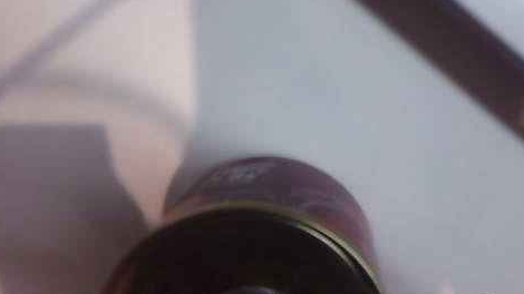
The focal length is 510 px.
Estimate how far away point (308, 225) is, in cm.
9.3
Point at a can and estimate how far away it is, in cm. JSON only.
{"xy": [253, 290], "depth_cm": 9.5}
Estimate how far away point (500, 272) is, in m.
0.132
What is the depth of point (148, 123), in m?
0.127
